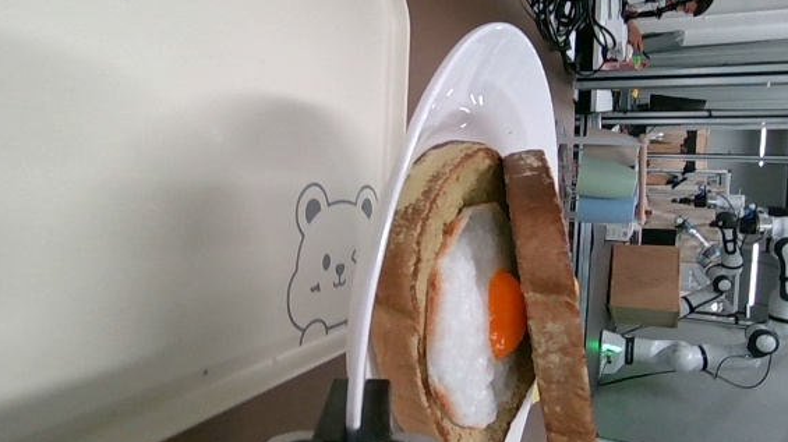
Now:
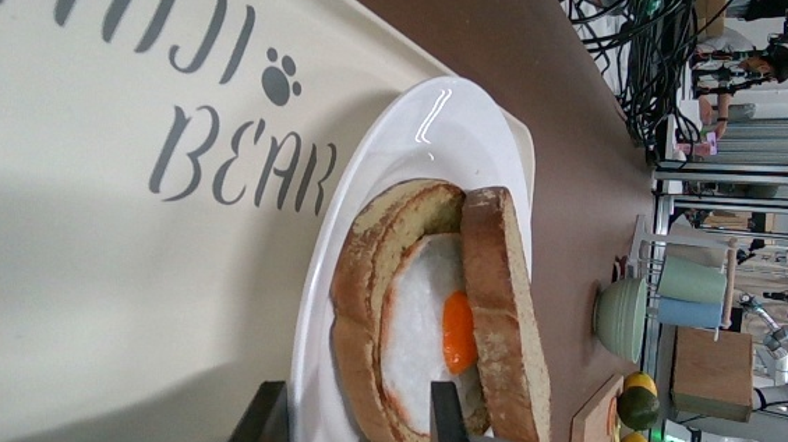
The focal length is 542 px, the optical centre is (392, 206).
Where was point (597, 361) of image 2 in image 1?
hidden
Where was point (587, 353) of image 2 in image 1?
hidden
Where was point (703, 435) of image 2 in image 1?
[636, 341]
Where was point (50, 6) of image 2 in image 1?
out of view
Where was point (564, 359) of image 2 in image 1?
hidden
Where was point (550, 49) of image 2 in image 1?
out of view
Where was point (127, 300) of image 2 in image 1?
out of view
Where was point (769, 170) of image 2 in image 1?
[680, 74]
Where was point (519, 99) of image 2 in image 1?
out of view
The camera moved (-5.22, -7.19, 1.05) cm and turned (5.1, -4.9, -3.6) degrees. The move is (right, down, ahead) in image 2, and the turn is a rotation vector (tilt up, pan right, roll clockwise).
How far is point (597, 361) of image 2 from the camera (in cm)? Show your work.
Match in image 1: hidden, so can't triangulate
Estimated depth ≈ 80.8 cm
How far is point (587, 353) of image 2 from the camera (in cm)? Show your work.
Match in image 1: hidden, so can't triangulate
Estimated depth ≈ 73.7 cm
